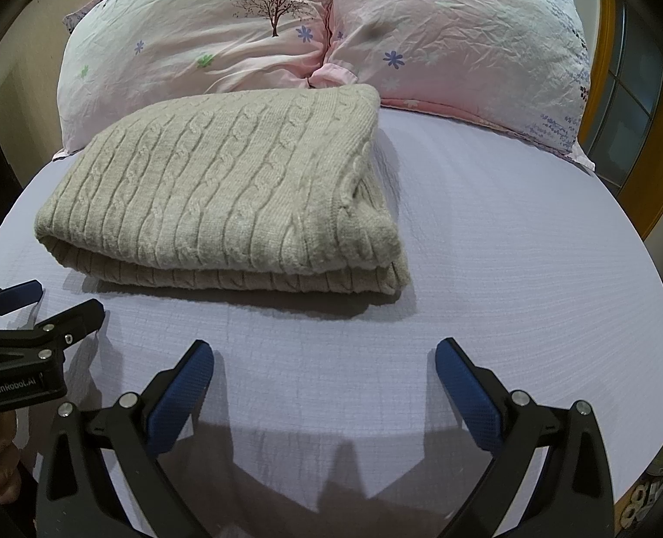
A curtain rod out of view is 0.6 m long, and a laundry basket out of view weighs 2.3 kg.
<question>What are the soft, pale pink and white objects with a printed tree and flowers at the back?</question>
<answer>They are pillows.</answer>
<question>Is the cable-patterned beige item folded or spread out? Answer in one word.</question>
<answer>Folded</answer>
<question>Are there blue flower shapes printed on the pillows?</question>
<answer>Yes, the pillows have blue flower shapes on them.</answer>
<question>Find the distance between the folded knit sweater seen at (x=223, y=191) and the camera. Roughly is fine. Use a full sentence.</question>
<answer>The camera is separated from the folded knit sweater seen at (x=223, y=191) by 4 inches.</answer>
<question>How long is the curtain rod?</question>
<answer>The curtain rod is 0.6 m long.</answer>
<question>Please report the distance between the lens and the bed seen at (x=501, y=256). Roughly is fine. Use a full sentence.</question>
<answer>The camera depth at the bed seen at (x=501, y=256) is 6 inches.</answer>
